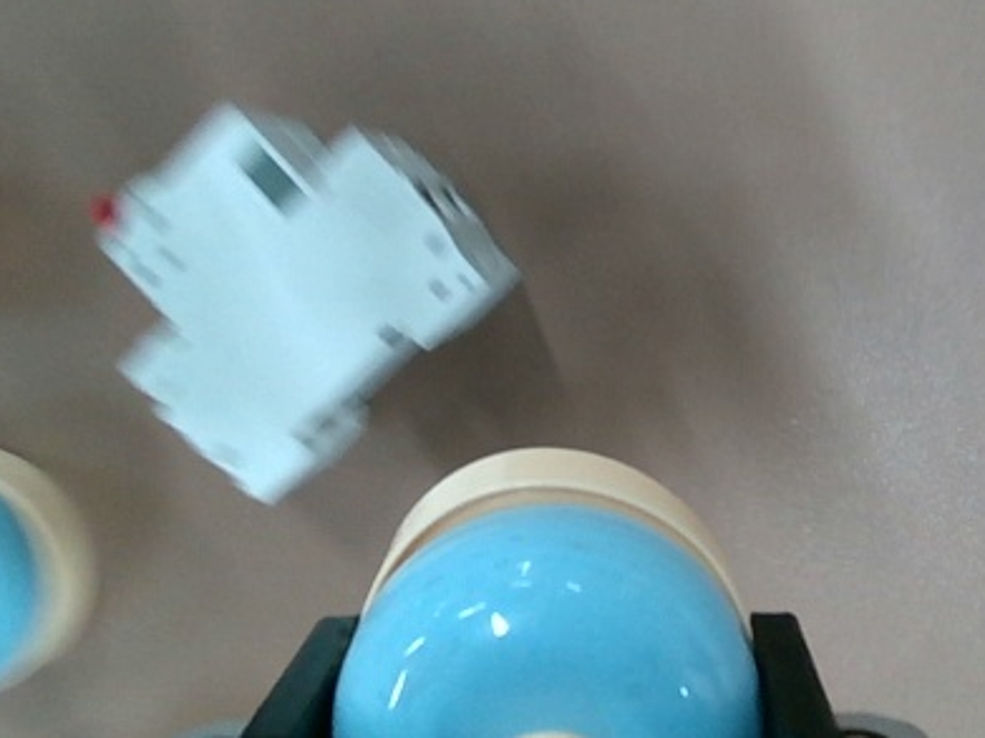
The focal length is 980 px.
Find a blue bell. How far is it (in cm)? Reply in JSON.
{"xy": [540, 701], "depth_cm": 11.7}
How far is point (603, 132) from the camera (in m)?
0.23
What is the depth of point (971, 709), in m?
0.24
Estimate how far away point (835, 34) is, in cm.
22.7
